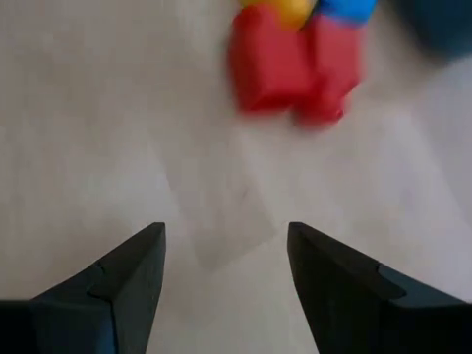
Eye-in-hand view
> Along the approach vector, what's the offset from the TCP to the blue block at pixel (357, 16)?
approx. 12 cm
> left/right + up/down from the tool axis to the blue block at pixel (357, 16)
right by 9 cm; up by 8 cm
